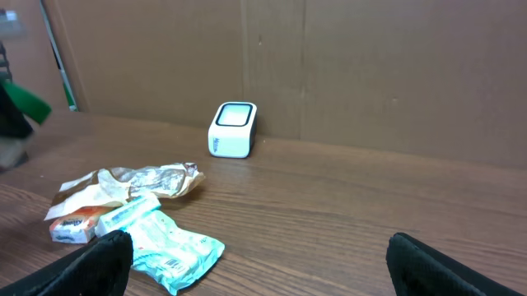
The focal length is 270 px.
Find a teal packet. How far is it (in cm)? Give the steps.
Pixel: (176, 253)
Edge pixels: (138, 269), (172, 219)
Span in the image = sqrt((172 - 138)**2 + (269 - 219)**2) = 60 px
True span ~ 6.9 cm
Distance from the camera = focal length * true span / span in the image = 270 * 6.9 / 60 = 31.1 cm
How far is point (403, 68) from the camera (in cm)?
50.9
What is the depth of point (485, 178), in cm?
47.6
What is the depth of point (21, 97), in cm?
27.6
